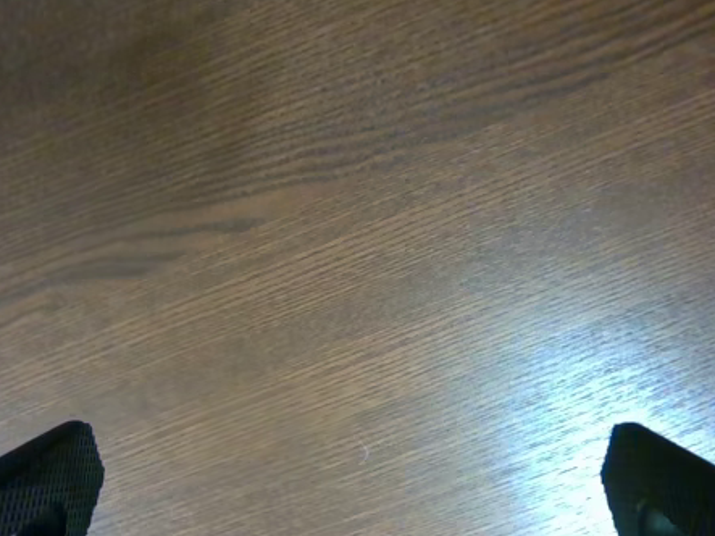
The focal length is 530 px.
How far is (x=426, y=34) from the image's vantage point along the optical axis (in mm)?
224

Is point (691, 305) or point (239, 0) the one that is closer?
point (239, 0)

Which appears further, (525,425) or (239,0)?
(525,425)

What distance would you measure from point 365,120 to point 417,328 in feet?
0.315

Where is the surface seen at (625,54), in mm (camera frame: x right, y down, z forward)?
(116, -93, 226)

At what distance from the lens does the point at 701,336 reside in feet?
0.799

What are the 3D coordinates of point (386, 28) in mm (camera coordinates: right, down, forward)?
(12, -103, 223)

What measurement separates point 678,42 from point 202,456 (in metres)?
0.284

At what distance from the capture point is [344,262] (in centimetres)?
23.6

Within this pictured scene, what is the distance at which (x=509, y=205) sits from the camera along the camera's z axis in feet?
0.768

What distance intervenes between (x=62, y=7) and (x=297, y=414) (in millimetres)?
208

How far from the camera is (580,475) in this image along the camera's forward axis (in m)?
0.251

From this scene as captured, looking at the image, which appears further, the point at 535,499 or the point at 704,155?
the point at 535,499

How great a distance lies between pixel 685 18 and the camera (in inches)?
8.82

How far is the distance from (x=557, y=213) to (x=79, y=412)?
9.42 inches

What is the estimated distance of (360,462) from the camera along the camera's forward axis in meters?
0.249

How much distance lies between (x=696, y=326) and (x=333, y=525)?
0.194m

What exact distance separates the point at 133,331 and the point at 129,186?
66 mm

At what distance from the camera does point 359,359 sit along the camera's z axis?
24.3cm

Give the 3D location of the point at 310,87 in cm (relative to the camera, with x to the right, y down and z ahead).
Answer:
(-2.0, -7.8, 22.6)

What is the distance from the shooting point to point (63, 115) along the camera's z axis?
22.6 centimetres
